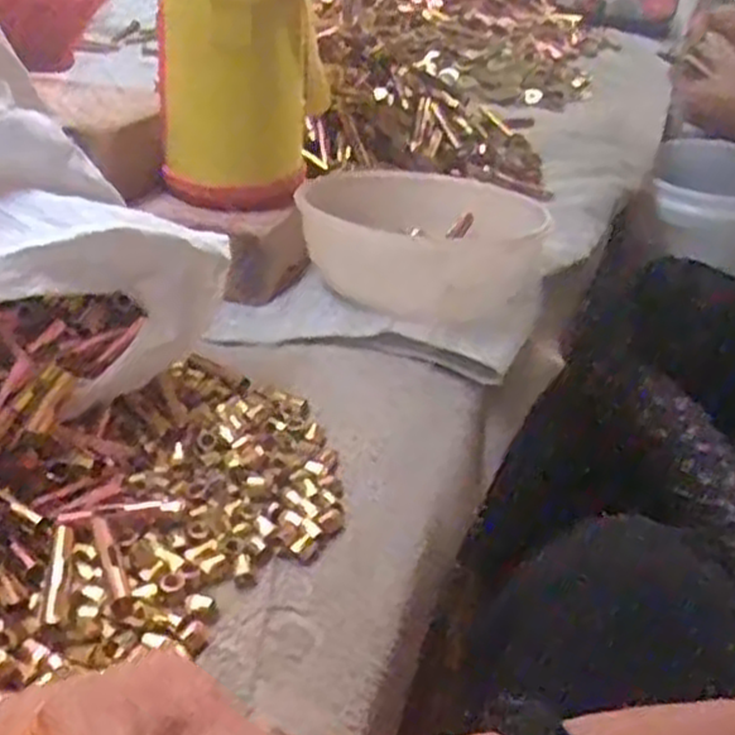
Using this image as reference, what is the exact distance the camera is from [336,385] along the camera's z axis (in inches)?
18.48

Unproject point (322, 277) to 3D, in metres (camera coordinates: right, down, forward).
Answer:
(-0.027, -0.054, 0.519)

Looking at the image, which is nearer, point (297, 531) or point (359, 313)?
point (297, 531)

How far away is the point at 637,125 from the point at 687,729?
2.348 feet

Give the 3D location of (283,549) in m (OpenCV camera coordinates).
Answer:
(-0.037, 0.079, 0.379)

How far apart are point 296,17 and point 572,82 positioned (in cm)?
51.8

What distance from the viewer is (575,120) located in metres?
0.876

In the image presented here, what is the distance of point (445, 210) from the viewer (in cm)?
58.6

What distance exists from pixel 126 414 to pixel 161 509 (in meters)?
0.079

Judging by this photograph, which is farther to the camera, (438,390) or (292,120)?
(292,120)

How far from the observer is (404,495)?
42.2 centimetres

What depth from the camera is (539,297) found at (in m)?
0.544

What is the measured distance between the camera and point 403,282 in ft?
1.594

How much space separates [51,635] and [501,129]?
2.094 ft

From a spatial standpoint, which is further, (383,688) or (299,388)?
(299,388)

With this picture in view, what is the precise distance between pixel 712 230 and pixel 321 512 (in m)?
0.627

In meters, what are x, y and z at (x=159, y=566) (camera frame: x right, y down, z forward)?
(-0.087, 0.083, 0.365)

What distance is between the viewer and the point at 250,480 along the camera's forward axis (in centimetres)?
40.2

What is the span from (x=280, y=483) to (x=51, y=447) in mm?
104

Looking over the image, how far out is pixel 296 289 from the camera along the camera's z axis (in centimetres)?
52.8

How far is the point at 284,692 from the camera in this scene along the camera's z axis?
0.331 m

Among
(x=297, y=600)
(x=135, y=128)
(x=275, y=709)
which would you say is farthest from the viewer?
(x=135, y=128)

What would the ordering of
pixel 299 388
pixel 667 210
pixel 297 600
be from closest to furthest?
1. pixel 297 600
2. pixel 299 388
3. pixel 667 210
